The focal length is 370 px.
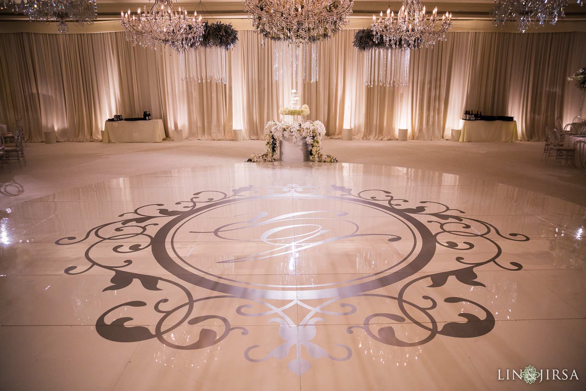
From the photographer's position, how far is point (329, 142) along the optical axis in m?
10.6

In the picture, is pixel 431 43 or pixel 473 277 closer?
pixel 473 277

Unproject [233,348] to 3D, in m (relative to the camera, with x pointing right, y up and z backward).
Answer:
(-0.33, -0.85, -2.05)

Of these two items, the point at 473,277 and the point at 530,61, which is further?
the point at 530,61

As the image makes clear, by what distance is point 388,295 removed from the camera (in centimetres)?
255

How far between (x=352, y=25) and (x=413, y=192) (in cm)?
717

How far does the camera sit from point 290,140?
7168 millimetres

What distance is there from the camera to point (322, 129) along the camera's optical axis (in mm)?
7270

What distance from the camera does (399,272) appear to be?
2.88 meters

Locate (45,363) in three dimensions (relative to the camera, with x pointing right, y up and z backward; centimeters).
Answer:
(-131, -88, -195)

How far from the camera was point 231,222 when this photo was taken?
397 cm

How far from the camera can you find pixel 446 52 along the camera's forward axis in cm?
1086

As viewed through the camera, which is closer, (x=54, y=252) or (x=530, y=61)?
(x=54, y=252)

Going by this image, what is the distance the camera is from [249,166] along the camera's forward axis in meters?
6.85

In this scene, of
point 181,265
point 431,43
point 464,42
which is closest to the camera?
point 181,265

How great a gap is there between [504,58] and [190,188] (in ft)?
33.6

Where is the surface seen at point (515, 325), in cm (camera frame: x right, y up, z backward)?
(135, -79, -224)

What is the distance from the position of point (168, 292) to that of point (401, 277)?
170 centimetres

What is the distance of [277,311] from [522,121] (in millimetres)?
11535

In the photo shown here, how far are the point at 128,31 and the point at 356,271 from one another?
643 cm

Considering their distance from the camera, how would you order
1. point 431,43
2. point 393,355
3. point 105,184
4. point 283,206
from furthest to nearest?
point 431,43 > point 105,184 > point 283,206 > point 393,355

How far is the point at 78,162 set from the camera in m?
7.79

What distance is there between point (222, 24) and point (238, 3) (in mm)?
2001
